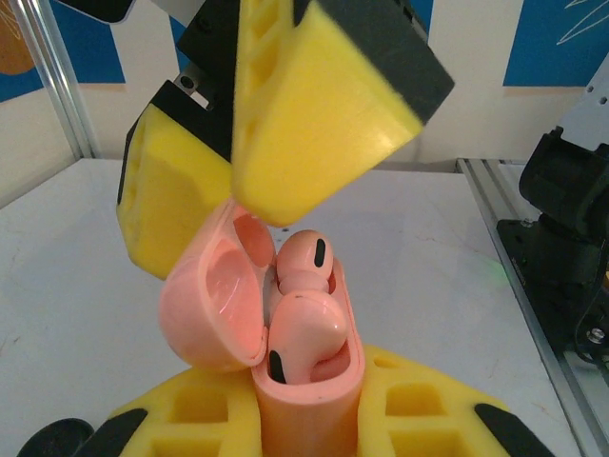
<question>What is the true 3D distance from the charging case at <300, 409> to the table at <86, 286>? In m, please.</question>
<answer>0.431</answer>
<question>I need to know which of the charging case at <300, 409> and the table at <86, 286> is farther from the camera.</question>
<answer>table</answer>
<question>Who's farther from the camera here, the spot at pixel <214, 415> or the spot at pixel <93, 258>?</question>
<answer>spot at pixel <93, 258></answer>
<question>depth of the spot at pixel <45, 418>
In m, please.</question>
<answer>0.288</answer>
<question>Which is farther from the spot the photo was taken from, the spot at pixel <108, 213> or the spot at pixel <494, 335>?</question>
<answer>spot at pixel <108, 213></answer>
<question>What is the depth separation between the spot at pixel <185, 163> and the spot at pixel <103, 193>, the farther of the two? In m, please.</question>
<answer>0.467</answer>
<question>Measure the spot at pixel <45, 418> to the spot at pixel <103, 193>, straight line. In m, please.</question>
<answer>0.393</answer>
